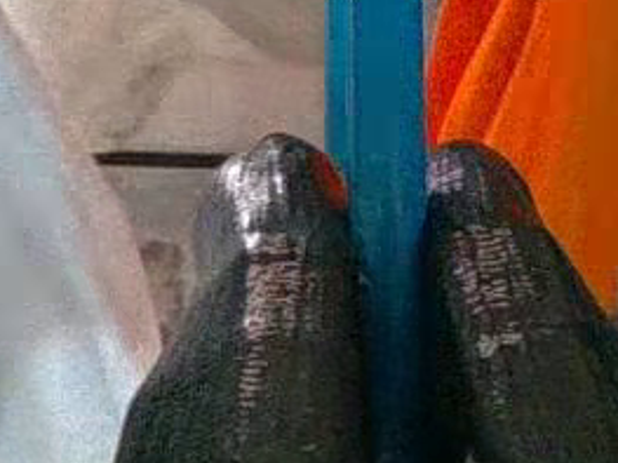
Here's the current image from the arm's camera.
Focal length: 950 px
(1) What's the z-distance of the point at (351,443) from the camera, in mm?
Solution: 62 millimetres
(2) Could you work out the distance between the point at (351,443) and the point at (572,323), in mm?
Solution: 18 millimetres
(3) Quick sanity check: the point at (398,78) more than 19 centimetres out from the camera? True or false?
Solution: False
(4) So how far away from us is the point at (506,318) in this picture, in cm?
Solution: 6.7 centimetres
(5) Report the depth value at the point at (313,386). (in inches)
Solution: 2.5 inches
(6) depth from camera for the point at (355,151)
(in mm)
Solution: 85 millimetres
